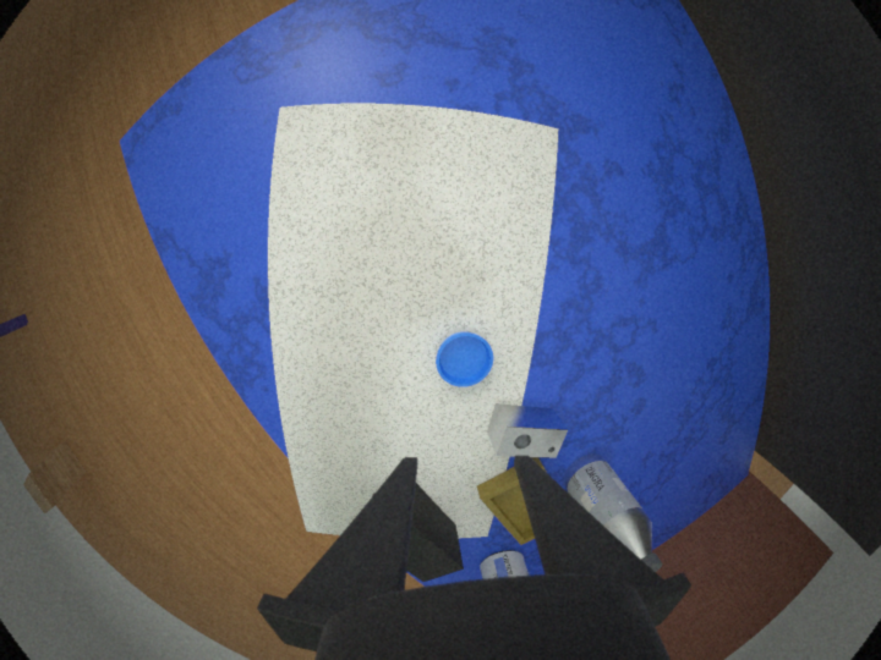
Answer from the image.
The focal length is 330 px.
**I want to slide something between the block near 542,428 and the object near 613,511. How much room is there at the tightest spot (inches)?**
2.8

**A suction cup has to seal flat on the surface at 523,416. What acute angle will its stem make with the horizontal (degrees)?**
0

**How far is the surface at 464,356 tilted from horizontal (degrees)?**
0

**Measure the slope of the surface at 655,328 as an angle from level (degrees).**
0

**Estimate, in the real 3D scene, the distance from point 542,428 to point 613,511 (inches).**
4.9

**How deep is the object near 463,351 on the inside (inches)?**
0.3

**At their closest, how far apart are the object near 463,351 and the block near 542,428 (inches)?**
1.4

